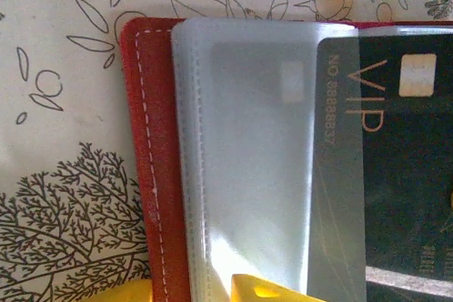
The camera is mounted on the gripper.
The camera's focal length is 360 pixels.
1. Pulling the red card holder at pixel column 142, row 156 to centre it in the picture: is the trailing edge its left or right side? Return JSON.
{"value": "left"}
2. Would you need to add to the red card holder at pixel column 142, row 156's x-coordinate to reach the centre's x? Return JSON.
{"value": "yes"}
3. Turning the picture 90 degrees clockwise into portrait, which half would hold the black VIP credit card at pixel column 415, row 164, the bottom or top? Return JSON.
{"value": "bottom"}
